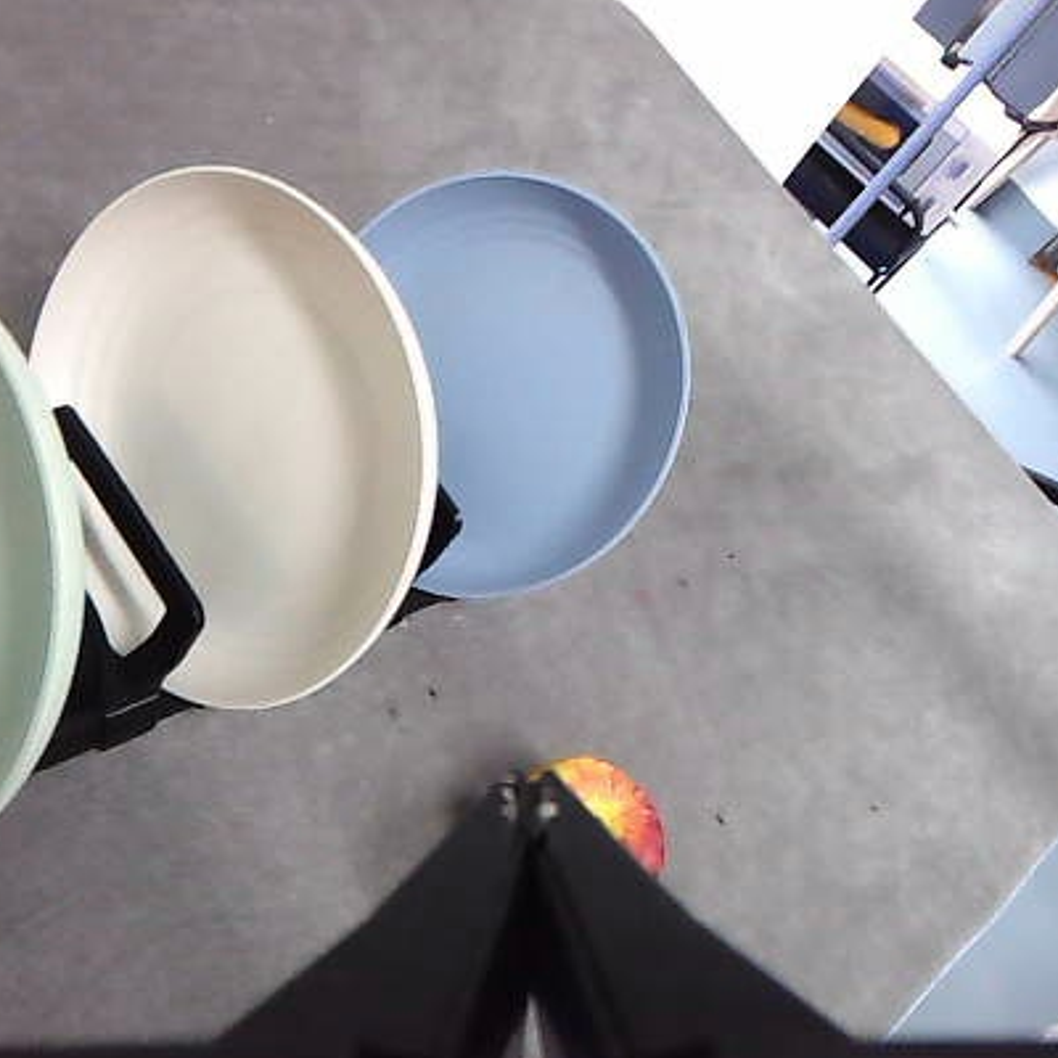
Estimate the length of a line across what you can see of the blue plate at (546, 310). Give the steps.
Actual span ≈ 18.8 cm
Opposite edges: (506, 172), (570, 572)
Span in pixels = √((570 - 506)² + (572 - 172)²) = 405 px
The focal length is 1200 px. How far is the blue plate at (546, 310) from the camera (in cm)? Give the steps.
Depth = focal length × actual span / span in pixels = 1200 × 18.8 / 405 = 55.7 cm
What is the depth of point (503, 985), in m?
0.108
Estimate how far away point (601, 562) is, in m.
0.681
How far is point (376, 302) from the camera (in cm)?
41.3
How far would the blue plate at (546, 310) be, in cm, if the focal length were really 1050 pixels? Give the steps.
Depth = focal length × actual span / span in pixels = 1050 × 18.8 / 405 = 48.7 cm
